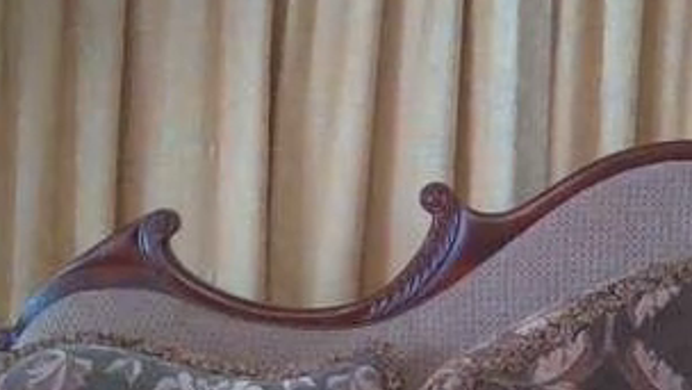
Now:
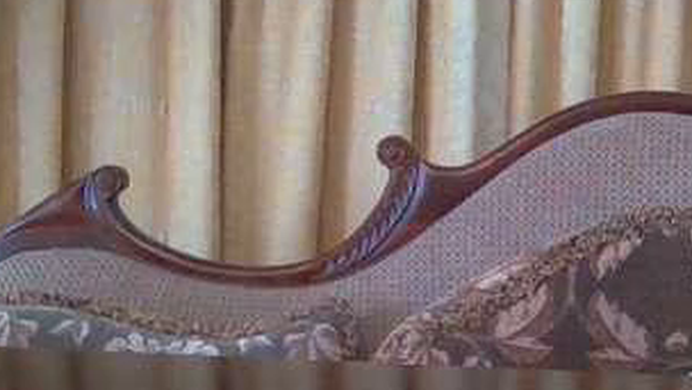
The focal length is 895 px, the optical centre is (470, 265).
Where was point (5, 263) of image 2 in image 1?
[62, 302]
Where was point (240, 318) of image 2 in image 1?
[285, 359]
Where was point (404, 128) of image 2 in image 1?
[446, 174]
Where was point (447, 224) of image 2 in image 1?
[487, 269]
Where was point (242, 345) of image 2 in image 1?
[287, 386]
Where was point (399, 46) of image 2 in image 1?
[442, 93]
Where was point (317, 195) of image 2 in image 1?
[361, 237]
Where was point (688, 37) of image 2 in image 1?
out of view
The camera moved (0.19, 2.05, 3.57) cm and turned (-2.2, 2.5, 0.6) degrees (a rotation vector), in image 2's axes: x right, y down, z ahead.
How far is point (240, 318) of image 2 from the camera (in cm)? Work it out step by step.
In image 1: (285, 359)
Lens distortion: small
Corrected for the turn = (285, 359) rotated by (2.2, -2.5, -0.6) degrees = (245, 327)
Parallax in y = 327 - 318 = 9 px, too small to triangulate
Depth ≈ 162.9 cm
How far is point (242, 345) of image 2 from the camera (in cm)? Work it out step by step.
In image 1: (287, 386)
Lens distortion: small
Corrected for the turn = (287, 386) rotated by (2.2, -2.5, -0.6) degrees = (248, 354)
Parallax in y = 354 - 345 = 9 px, too small to triangulate
Depth ≈ 152.5 cm
